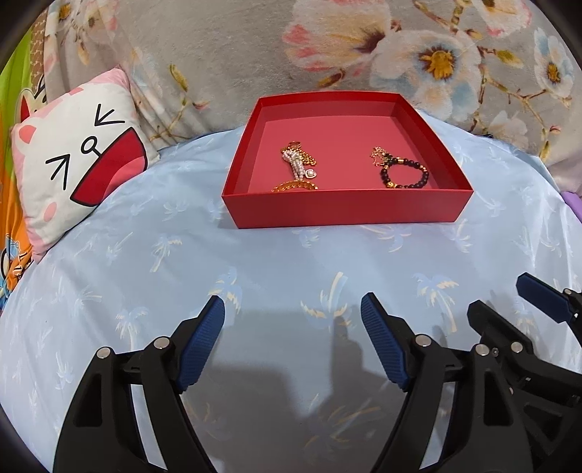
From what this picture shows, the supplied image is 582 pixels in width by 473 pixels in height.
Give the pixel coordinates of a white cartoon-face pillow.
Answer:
[73, 163]

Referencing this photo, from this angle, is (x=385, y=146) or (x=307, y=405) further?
(x=385, y=146)

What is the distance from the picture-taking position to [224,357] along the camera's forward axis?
12.8cm

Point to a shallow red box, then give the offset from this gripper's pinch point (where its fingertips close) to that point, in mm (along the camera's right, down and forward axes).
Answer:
[346, 213], offset (50, -55, 66)

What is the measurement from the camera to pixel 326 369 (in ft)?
0.388

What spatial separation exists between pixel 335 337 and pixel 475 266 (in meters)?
0.147

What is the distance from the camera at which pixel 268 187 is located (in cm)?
25.6

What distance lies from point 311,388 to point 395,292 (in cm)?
9.2

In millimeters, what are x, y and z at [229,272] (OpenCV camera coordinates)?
(-53, 31, 184)

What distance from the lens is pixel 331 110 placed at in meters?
0.333

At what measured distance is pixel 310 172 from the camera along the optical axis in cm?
25.7

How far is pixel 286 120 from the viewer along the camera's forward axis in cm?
34.9

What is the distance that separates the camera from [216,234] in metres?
0.221

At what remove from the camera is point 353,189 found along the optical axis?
0.570 feet

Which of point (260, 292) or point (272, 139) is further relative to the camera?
point (272, 139)

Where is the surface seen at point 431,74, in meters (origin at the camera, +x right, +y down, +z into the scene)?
(0.237, -0.273, 0.247)

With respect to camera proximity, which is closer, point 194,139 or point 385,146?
point 385,146

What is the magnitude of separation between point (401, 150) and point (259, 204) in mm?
220

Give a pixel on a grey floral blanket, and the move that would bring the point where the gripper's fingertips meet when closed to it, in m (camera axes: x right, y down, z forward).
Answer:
(327, 47), offset (0.059, -0.338, 0.132)

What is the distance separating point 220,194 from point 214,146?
0.143m
